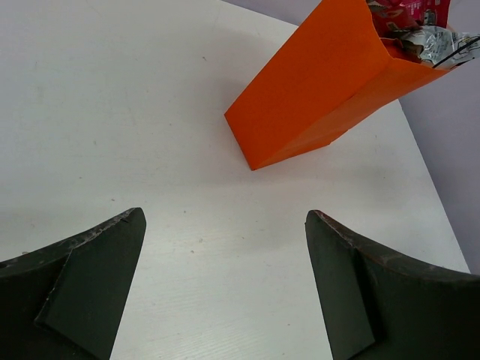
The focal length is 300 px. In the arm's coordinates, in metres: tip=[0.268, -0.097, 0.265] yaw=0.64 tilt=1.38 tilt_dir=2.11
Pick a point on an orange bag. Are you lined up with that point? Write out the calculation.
Orange bag: pixel (334, 74)
Spot straight below the gripper: (131, 281)
Offset right in the image: about 0.143 m
Offset up in the image: about 0.200 m
Image right, in the arm's axes = (cos(yaw), sin(yaw)) = (cos(0.64), sin(0.64)) = (0.802, 0.597)
Image up, in the arm's axes = (-sin(yaw), cos(yaw)) = (-0.597, 0.802)
Move = offset right * image right + offset up * image up = 0.143 * (0.802, 0.597) + 0.200 * (-0.597, 0.802) = (-0.005, 0.246) m
Goal = tip + move = (0.268, -0.097) + (-0.005, 0.246) = (0.263, 0.149) m
Length of the move = sqrt((-0.005)^2 + 0.246^2) = 0.246 m
Lined up (within 0.02 m)? 0.246 >= 0.02, so no
